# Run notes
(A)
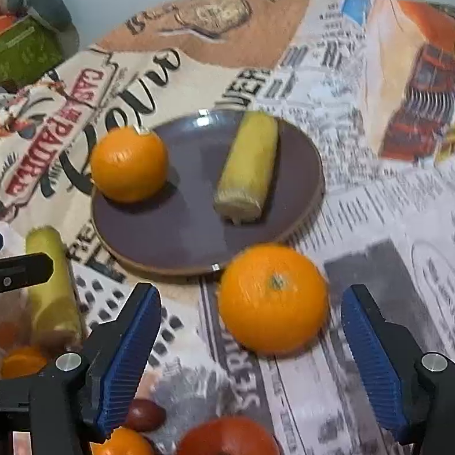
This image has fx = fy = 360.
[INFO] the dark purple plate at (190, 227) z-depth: 275 mm
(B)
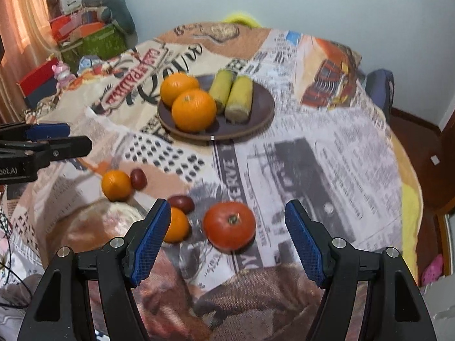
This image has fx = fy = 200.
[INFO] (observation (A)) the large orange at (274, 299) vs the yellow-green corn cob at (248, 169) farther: the yellow-green corn cob
